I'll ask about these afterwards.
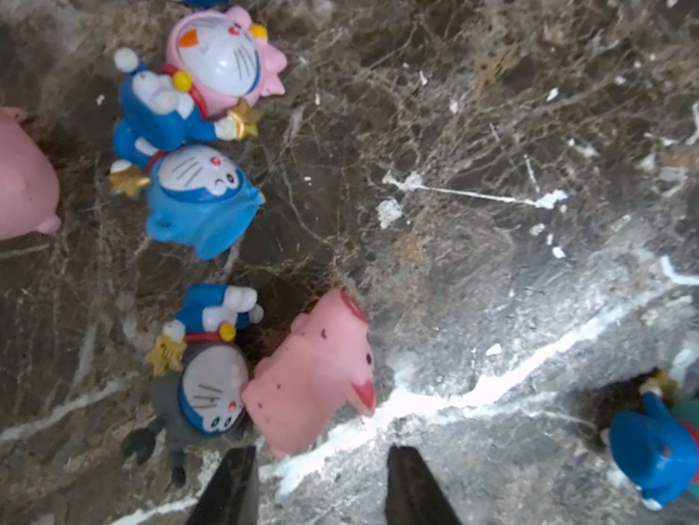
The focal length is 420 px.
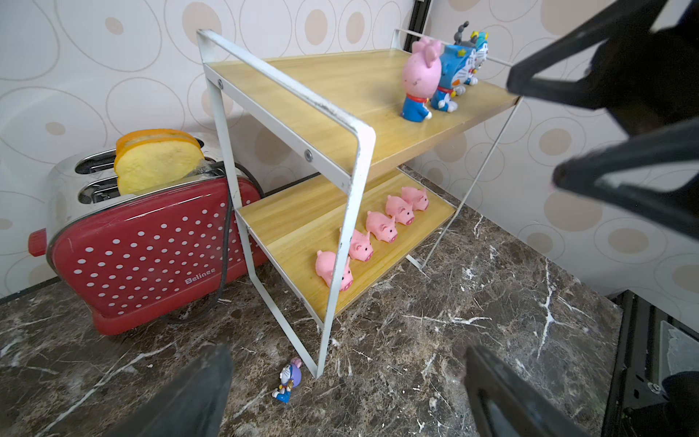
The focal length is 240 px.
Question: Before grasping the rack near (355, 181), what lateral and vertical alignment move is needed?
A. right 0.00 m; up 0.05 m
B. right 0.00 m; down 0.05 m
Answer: A. right 0.00 m; up 0.05 m

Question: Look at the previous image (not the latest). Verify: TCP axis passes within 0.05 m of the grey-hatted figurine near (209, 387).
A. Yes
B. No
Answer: A. Yes

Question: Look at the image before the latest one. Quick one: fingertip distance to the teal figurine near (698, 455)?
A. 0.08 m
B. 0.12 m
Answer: B. 0.12 m

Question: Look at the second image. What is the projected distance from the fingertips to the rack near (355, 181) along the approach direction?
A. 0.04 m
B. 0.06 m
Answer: B. 0.06 m

